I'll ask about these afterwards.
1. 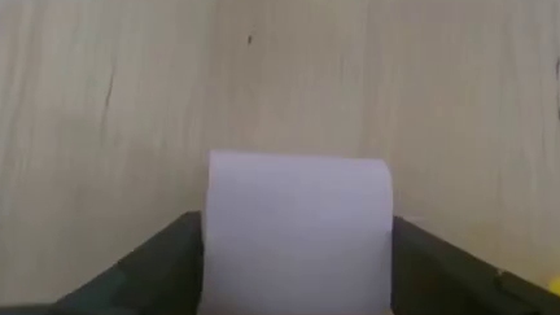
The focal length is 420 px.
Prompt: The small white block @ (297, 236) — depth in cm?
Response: 10 centimeters

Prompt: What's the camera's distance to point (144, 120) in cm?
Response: 12 centimeters

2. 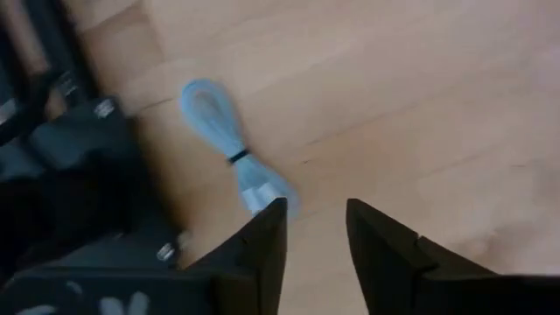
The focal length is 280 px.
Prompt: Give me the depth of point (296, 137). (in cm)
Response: 18 centimeters

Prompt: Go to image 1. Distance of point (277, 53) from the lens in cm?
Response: 13 centimeters

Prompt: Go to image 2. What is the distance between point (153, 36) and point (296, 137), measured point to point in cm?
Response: 11 centimeters

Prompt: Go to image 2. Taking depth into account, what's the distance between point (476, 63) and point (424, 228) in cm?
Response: 11 centimeters

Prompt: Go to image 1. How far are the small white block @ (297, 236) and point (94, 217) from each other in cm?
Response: 6 centimeters

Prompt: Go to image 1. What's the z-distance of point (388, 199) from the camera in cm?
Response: 10 centimeters

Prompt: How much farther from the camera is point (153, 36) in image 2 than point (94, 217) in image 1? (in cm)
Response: 7 centimeters

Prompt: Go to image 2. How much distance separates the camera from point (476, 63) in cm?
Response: 17 centimeters

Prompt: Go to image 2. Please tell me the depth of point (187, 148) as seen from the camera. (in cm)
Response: 19 centimeters

